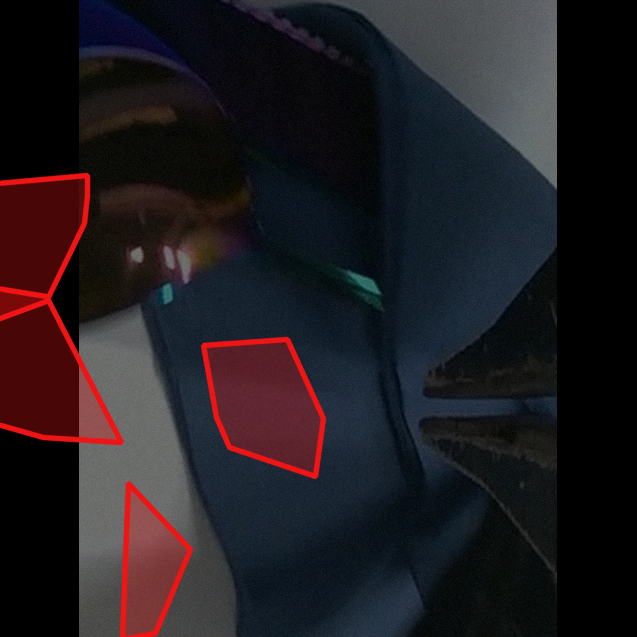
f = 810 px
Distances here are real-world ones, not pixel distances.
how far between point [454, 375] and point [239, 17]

~5.9 cm.

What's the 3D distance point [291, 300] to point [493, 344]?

~4.8 cm.

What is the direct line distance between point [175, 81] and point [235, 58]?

~1.1 cm.

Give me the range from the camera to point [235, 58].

~11.2 cm.

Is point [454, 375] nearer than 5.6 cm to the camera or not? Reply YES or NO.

NO.

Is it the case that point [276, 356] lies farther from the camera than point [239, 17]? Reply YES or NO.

YES.

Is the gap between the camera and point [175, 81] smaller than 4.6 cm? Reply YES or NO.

NO.

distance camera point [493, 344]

~10.6 cm.

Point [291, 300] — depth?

~14.4 cm.

